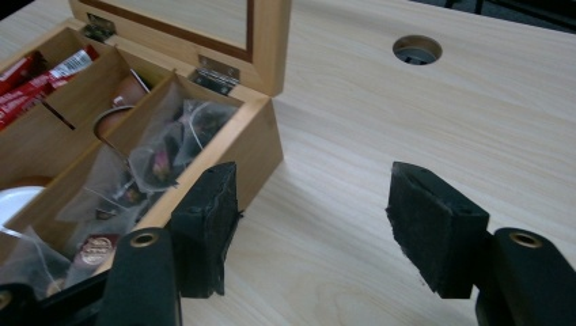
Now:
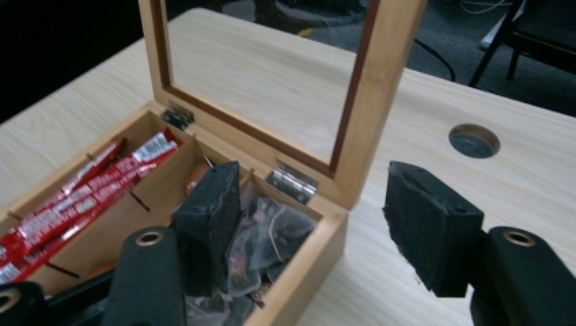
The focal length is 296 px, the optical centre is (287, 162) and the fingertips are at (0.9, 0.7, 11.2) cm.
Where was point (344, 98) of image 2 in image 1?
out of view
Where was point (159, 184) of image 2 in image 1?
[81, 98]
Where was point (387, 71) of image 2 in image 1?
out of view
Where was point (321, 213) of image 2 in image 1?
[242, 100]
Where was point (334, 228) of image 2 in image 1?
[256, 112]
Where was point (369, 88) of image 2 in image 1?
out of view
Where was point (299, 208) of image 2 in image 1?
[222, 100]
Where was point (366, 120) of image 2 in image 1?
out of view
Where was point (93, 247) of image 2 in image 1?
[5, 161]
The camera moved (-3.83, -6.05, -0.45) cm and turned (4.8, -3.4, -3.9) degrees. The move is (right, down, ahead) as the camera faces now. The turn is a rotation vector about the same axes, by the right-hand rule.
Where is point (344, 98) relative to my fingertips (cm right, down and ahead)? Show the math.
Same point in image 1: out of view, so can't triangulate
Depth by eye ≈ 18.2 cm
Right of the camera = (x − centre x) × depth ÷ focal length = (344 − 287) × 18.2 ÷ 296 = 3.5 cm
Down from the camera = (y − centre y) × depth ÷ focal length = (98 − 162) × 18.2 ÷ 296 = -3.9 cm
Offset = (right, down, depth) − fingertips = (3.5, -3.9, 18.2) − (0.9, 0.7, 11.2) = (2.6, -4.6, 7.0) cm
Between the fingers? no
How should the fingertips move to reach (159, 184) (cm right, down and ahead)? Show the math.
Same point in image 1: (81, 98)
Lens distortion: small
Without the rotation = (81, 98) rotated by (-4.8, 3.4, 3.9) degrees = (113, 113)
Shift in y = 113 − 184 = -71 px
Pixels from centre = 113 − 162 = -49 px
Depth = (focal length × move down − pixels from centre × move ahead) ÷ shift = (296 × (-6.05) − (-49) × (-0.45)) ÷ (-71) = (-1790.8 − 22.05) ÷ (-71) = -1812.85 ÷ (-71) = 25.5 cm
Right of the camera = (x − centre x) × depth ÷ focal length = (159 − 287) × 25.5 ÷ 296 = -11.0 cm
Down from the camera = (y − centre y) × depth ÷ focal length = (184 − 162) × 25.5 ÷ 296 = 1.9 cm
Offset = (right, down, depth) − fingertips = (-11.0, 1.9, 25.5) − (0.9, 0.7, 11.2) = (-11.9, 1.2, 14.3) cm
Between the fingers? no
